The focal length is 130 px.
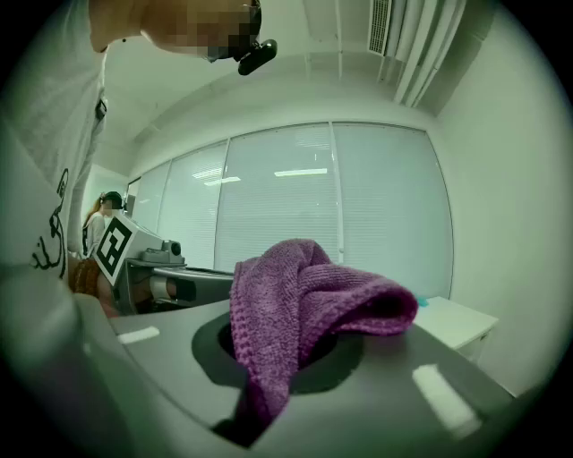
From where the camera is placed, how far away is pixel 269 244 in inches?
43.62

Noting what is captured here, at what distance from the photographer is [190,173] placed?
1.47 meters

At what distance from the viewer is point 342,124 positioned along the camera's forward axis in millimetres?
1091

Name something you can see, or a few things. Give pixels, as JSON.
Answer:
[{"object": "cloth", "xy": [304, 313]}]

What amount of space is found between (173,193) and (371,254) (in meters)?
2.34

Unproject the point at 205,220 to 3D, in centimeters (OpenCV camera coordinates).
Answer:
(-81.8, -4.4, 129.1)

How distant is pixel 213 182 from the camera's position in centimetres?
133.6

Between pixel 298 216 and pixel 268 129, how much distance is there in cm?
101.6

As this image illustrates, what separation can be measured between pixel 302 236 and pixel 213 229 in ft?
2.83

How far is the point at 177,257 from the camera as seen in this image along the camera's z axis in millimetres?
150

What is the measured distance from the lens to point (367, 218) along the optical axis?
95.2 centimetres

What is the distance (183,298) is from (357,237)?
107.7 cm

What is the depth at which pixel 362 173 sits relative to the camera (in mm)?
1000

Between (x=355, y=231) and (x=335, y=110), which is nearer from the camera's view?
(x=355, y=231)

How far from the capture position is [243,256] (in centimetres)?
114.5

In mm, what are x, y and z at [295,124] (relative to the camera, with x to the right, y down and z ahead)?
(120, -1024, 1197)

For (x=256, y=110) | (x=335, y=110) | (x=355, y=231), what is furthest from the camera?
(x=256, y=110)

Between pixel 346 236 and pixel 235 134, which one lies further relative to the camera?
pixel 235 134
